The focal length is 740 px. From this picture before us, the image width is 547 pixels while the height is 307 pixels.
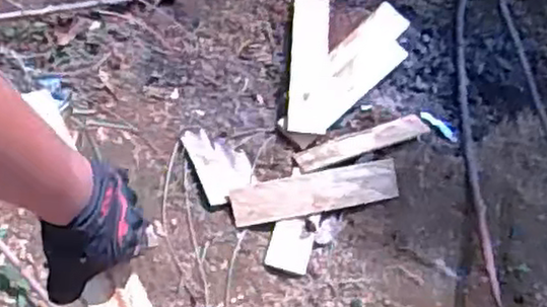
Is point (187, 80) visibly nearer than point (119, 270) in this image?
No

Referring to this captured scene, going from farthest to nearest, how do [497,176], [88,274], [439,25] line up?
[439,25] > [497,176] > [88,274]

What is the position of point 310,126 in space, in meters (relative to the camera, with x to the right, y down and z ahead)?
(0.087, -0.066, 1.800)

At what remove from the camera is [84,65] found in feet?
5.40

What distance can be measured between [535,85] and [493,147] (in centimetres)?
30.1

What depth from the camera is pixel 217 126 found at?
5.731ft

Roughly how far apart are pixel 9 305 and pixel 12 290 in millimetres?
30

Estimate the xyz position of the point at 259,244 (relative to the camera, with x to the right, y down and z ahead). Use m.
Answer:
(-0.033, 0.204, 1.640)

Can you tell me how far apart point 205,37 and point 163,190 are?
1.439ft

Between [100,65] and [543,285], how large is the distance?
3.571 feet

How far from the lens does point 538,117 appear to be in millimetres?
1961

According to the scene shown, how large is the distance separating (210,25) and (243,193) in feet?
1.51

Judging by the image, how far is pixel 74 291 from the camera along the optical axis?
2.150 ft

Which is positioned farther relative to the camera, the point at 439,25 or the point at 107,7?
the point at 439,25

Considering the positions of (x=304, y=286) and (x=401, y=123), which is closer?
(x=304, y=286)

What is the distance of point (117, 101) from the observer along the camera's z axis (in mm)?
1663

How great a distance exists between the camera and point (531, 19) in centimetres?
221.2

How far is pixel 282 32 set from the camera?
6.279 ft

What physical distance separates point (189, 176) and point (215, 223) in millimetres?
125

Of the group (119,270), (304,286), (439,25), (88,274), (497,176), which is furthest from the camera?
(439,25)

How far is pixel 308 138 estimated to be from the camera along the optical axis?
1.80 m

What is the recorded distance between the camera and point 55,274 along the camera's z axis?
2.052 feet

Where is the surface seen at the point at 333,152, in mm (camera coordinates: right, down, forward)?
(140, -2, 1759)
